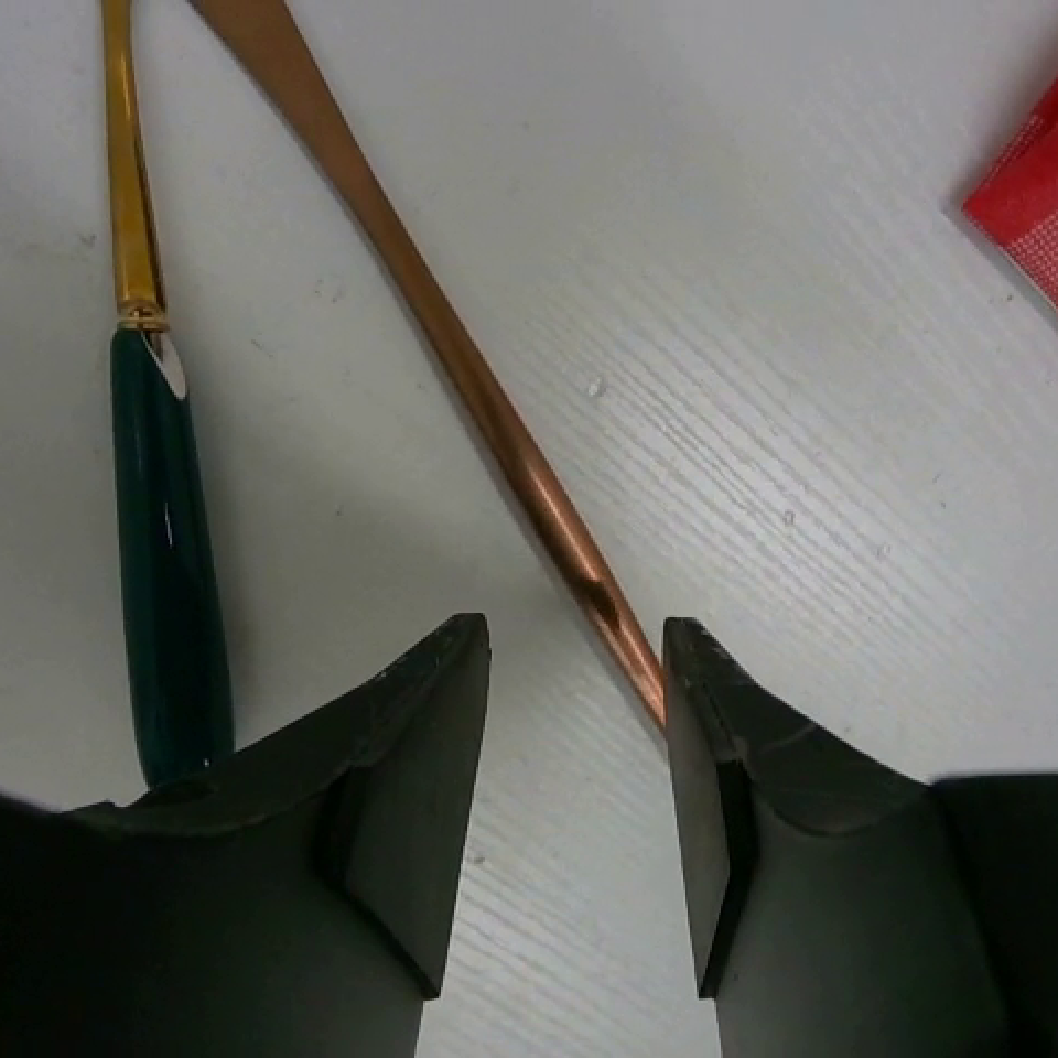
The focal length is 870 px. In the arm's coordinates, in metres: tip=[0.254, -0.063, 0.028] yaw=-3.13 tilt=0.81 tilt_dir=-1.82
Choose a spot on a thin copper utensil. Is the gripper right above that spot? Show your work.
Thin copper utensil: pixel (258, 31)
Going straight down, the gripper lands at: (560, 609)
Gap right in the image: about -0.051 m
Gap up in the image: about 0.103 m
Image right, in the arm's axes = (cos(yaw), sin(yaw)) = (cos(-3.13), sin(-3.13)) = (-1.000, -0.012)
Image up, in the arm's axes = (-sin(yaw), cos(yaw)) = (0.012, -1.000)
Move = gap right * image right + gap up * image up = -0.051 * (-1.000, -0.012) + 0.103 * (0.012, -1.000) = (0.052, -0.102) m
New position = tip + move = (0.254, -0.063) + (0.052, -0.102) = (0.306, -0.165) m
Length of the move = sqrt(0.052^2 + (-0.102)^2) = 0.114 m
Lined up (within 0.02 m)? 0.114 >= 0.02, so no
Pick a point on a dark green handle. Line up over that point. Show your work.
Dark green handle: pixel (181, 695)
Going straight down, the gripper lands at: (560, 609)
Gap right in the image: about -0.068 m
Gap up in the image: about -0.009 m
Image right, in the arm's axes = (cos(yaw), sin(yaw)) = (cos(-3.13), sin(-3.13)) = (-1.000, -0.012)
Image up, in the arm's axes = (-sin(yaw), cos(yaw)) = (0.012, -1.000)
Move = gap right * image right + gap up * image up = -0.068 * (-1.000, -0.012) + (-0.009) * (0.012, -1.000) = (0.068, 0.010) m
New position = tip + move = (0.254, -0.063) + (0.068, 0.010) = (0.322, -0.053) m
Length of the move = sqrt(0.068^2 + 0.010^2) = 0.069 m
Already lined up (within 0.02 m)? 0.069 >= 0.02, so no
